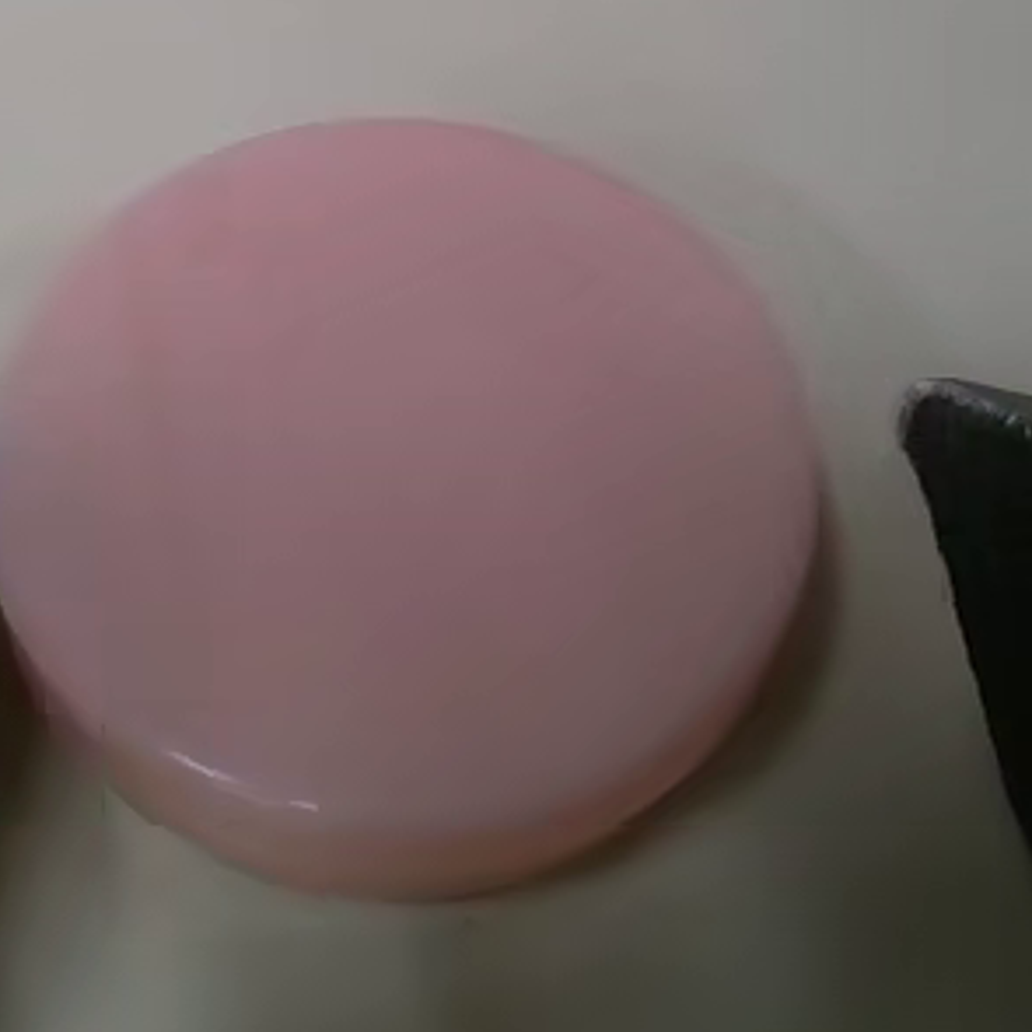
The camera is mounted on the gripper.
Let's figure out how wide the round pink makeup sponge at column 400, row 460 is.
The round pink makeup sponge at column 400, row 460: about 53 mm.

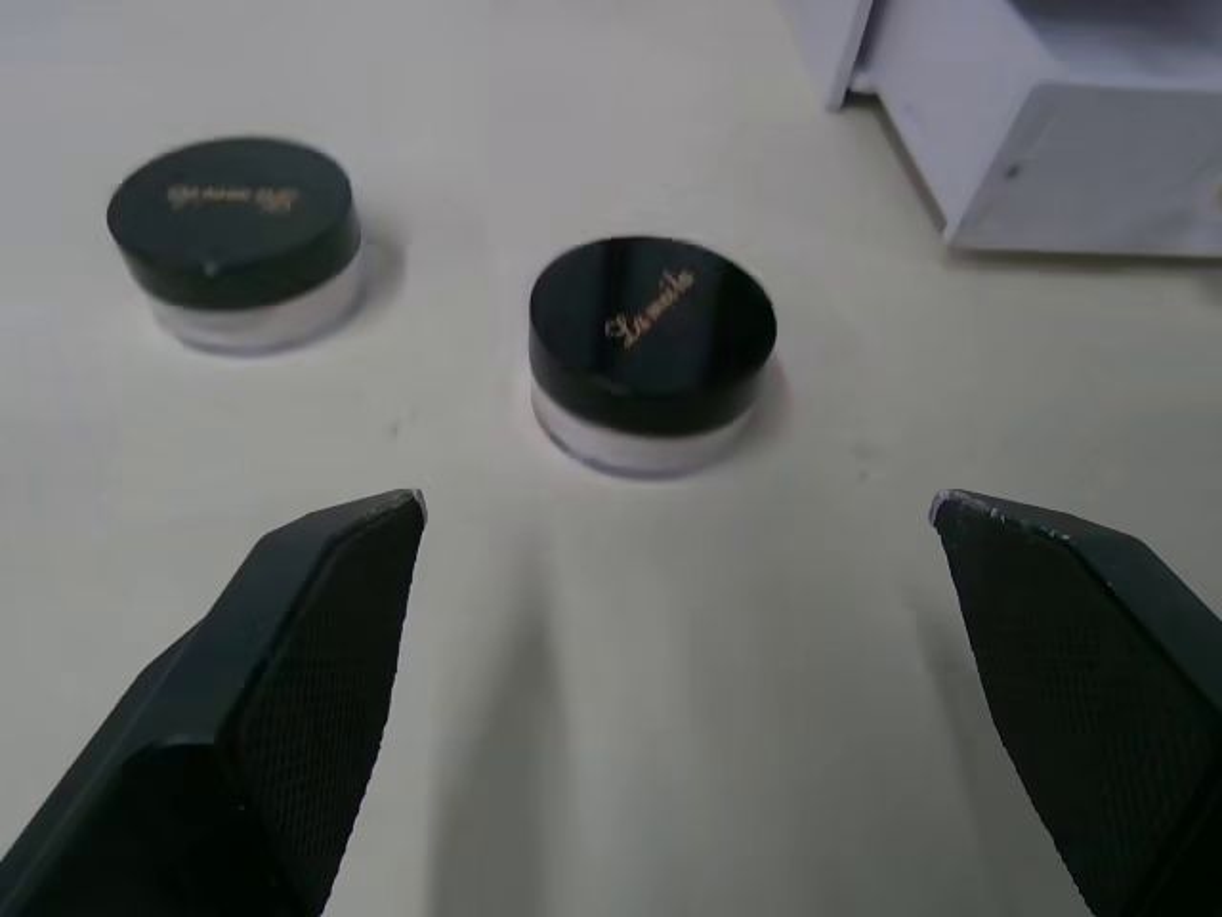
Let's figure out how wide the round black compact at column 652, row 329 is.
The round black compact at column 652, row 329: about 50 mm.

